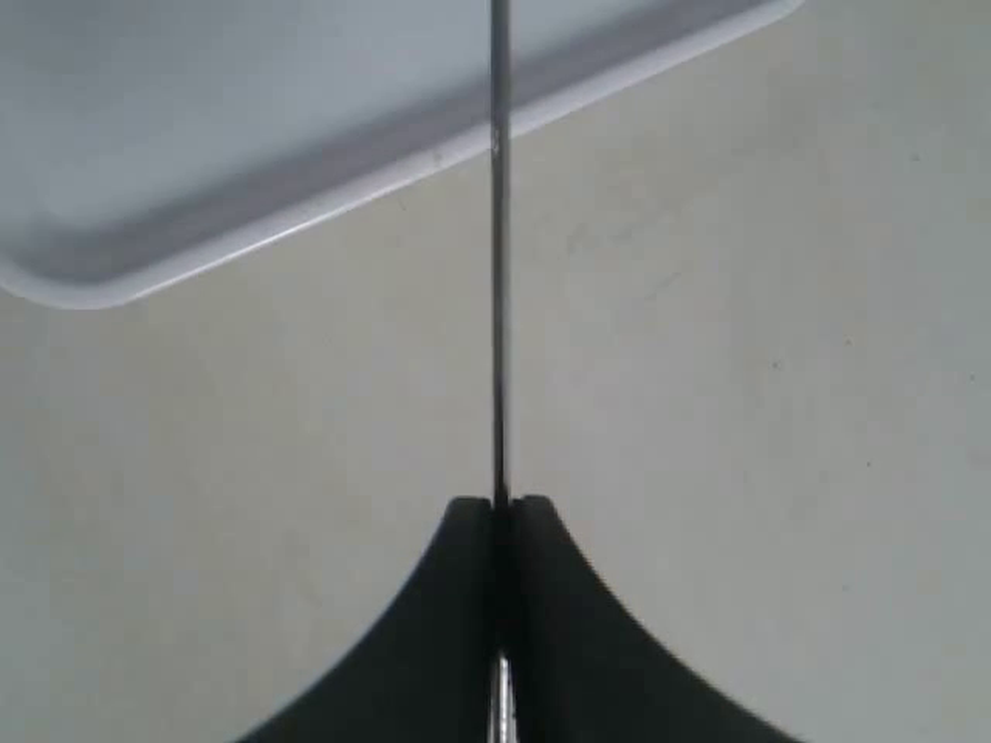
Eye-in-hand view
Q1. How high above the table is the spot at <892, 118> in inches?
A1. 0.0in

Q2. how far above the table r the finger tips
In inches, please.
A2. 4.0in

